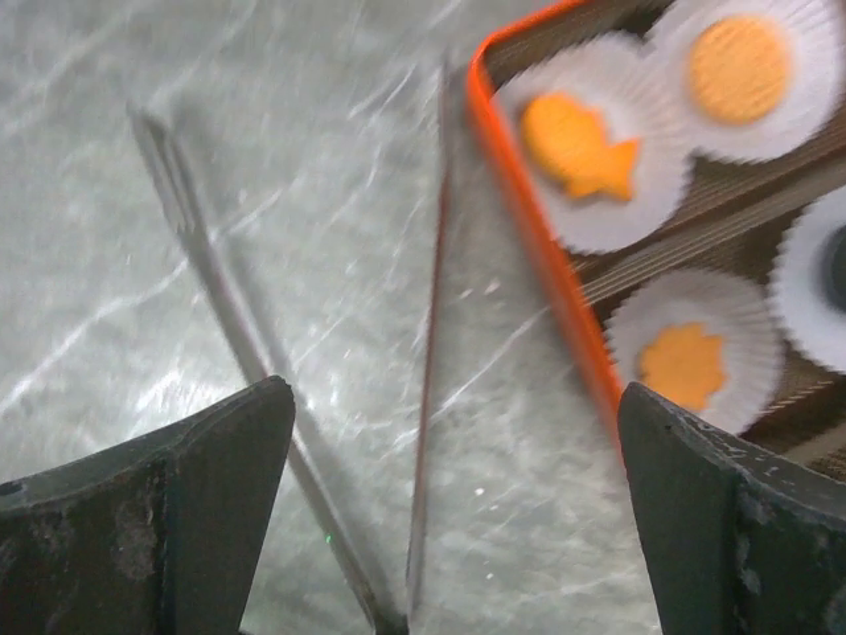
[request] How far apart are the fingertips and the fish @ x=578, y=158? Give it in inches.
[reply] 5.9 inches
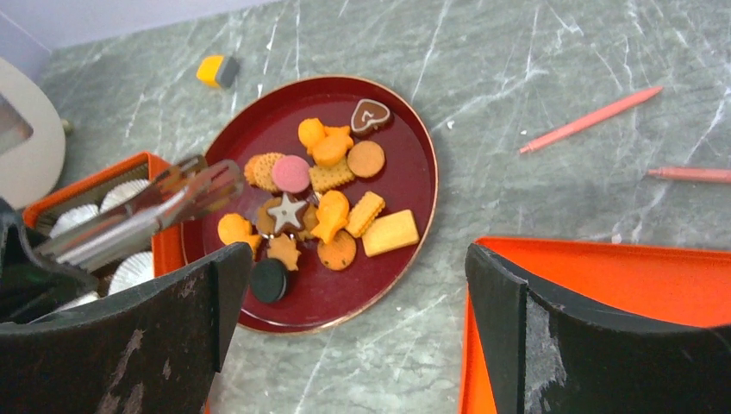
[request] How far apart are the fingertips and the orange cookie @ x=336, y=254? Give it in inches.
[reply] 9.3 inches
